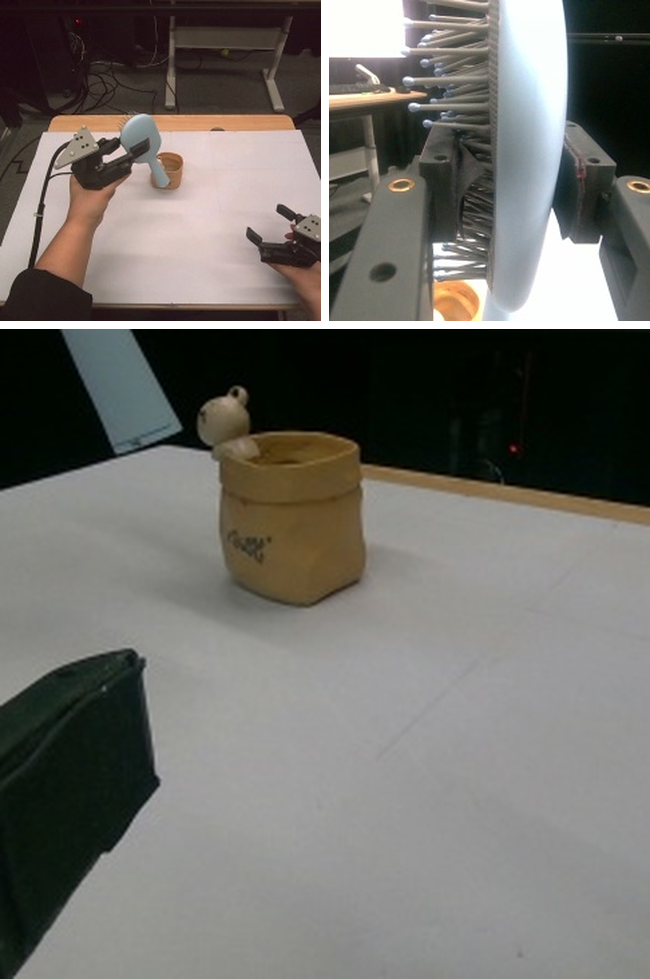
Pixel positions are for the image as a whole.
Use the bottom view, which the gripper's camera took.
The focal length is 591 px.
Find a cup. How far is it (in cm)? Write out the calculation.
Location: (293, 520)
Edge pixels: (221, 519), (361, 519)
Span in pixels = 361 - 221 = 140 px
Real span ~ 7.6 cm
Depth = focal length * real span / span in pixels = 591 * 7.6 / 140 = 32.1 cm
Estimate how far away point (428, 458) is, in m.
1.530
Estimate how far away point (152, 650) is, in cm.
28.7
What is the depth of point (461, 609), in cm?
31.0
